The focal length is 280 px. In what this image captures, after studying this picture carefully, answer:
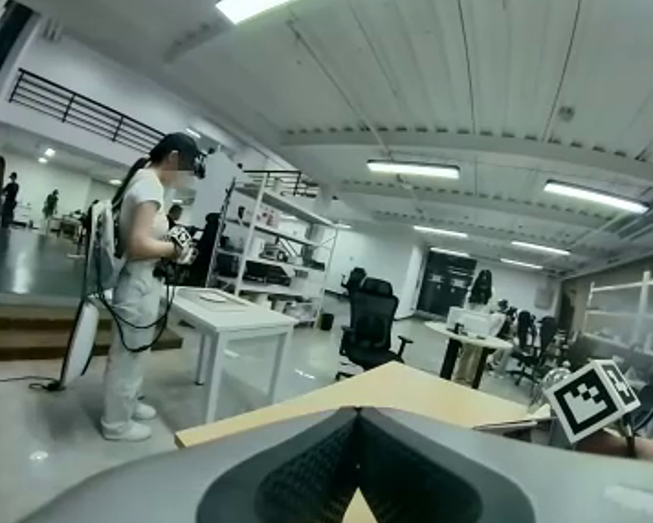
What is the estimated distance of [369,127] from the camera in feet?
9.51

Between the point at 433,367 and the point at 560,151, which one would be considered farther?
the point at 433,367

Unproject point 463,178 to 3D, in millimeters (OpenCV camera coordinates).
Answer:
(2012, -1254, 3736)

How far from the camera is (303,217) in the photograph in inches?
173.08

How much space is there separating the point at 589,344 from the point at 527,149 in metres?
2.67

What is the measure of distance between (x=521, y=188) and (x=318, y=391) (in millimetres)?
4076

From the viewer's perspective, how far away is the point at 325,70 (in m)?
2.27

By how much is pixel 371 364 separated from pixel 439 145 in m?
2.37

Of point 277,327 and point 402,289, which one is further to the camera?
point 402,289

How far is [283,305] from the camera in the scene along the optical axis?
400.4 cm

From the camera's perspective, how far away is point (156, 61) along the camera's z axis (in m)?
2.29

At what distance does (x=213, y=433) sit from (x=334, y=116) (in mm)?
3357

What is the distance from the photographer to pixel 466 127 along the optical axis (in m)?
2.52

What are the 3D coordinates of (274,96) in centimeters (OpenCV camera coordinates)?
(-62.5, -190.3, 293.4)

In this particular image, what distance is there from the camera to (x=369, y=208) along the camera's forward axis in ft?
17.47

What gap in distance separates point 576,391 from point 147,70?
3781 millimetres

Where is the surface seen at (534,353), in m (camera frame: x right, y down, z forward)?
(3.117, 1.376, 3.354)

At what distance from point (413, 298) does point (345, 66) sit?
434.7 cm

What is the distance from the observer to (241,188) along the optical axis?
3459mm

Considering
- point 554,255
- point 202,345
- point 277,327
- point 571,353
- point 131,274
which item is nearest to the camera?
point 131,274

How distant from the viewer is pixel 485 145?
249.7cm

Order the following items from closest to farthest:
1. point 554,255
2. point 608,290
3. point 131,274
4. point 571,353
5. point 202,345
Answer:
point 131,274 → point 202,345 → point 571,353 → point 608,290 → point 554,255

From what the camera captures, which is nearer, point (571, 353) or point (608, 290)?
point (571, 353)
